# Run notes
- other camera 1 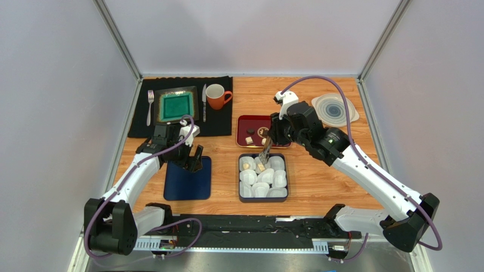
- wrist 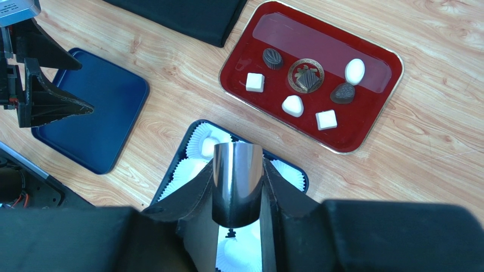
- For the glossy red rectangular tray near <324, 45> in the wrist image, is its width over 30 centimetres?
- no
